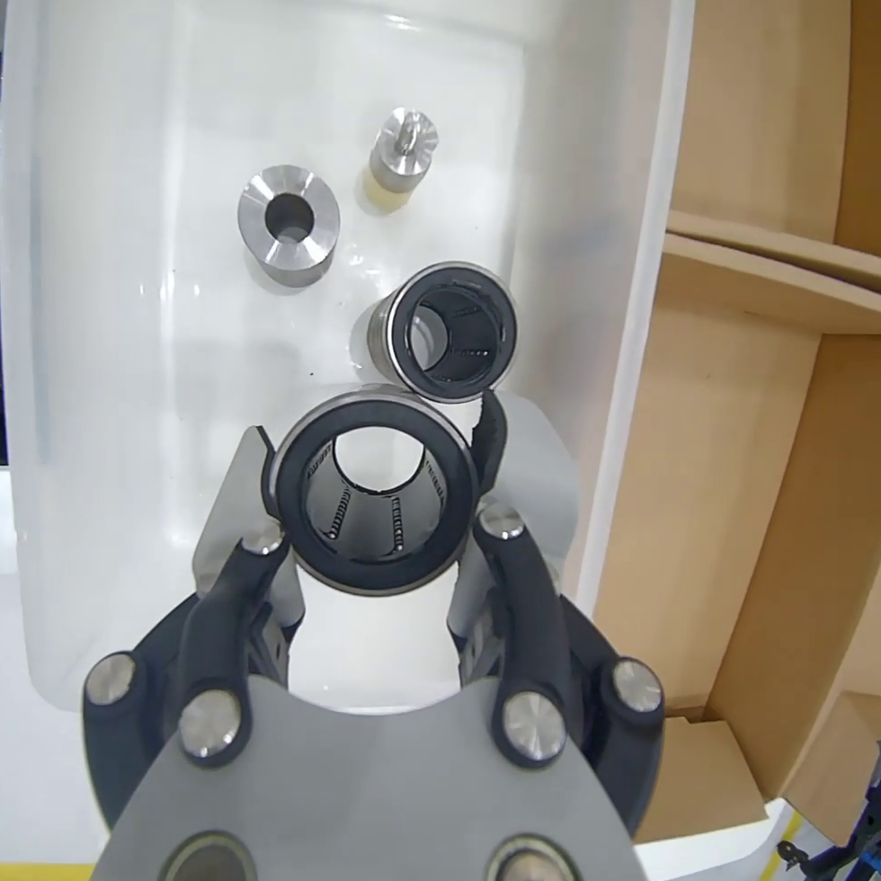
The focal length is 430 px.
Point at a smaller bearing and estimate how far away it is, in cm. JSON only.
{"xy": [452, 340], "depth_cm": 20.1}
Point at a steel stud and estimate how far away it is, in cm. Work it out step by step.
Location: (404, 156)
Edge pixels: (375, 140), (430, 162)
Span in pixels = √((430 - 375)² + (162 - 140)²) = 59 px
Physical span ≈ 2.3 cm
Distance = focal length · physical span / span in pixels = 430 · 2.3 / 59 = 16.8 cm
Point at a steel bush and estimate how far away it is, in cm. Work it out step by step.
Location: (289, 224)
Edge pixels: (246, 247), (337, 202)
Span in pixels = √((337 - 246)² + (247 - 202)²) = 102 px
Physical span ≈ 3.7 cm
Distance = focal length · physical span / span in pixels = 430 · 3.7 / 102 = 15.6 cm
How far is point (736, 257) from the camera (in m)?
0.177
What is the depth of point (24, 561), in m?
0.130
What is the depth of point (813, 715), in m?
0.251
